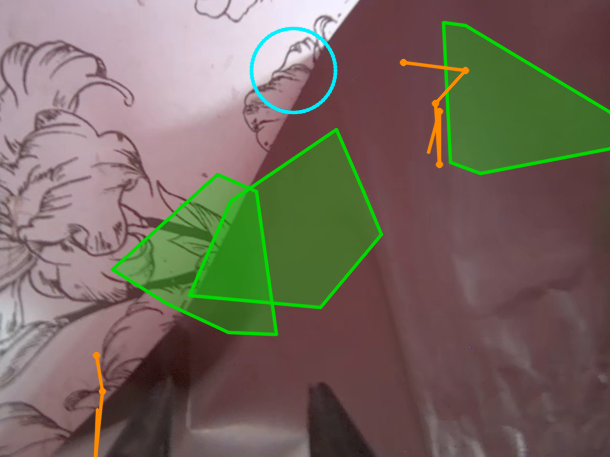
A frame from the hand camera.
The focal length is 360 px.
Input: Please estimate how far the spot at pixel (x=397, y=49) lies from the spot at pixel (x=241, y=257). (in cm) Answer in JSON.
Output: {"value_cm": 10.2}
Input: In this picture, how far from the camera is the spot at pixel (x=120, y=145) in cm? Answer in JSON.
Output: {"value_cm": 10.8}
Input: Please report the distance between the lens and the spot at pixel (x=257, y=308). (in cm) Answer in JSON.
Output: {"value_cm": 14.2}
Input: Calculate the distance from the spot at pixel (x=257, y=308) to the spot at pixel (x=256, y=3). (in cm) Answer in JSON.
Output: {"value_cm": 10.6}
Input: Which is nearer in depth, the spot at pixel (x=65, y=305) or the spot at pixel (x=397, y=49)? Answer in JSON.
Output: {"value": "spot at pixel (x=65, y=305)"}
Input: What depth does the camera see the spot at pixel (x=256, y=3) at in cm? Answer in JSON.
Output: {"value_cm": 12.1}
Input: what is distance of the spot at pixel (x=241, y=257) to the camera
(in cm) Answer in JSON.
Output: {"value_cm": 13.5}
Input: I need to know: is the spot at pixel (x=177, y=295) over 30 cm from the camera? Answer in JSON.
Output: {"value": false}
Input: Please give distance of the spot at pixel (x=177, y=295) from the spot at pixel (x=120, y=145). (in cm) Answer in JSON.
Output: {"value_cm": 5.3}
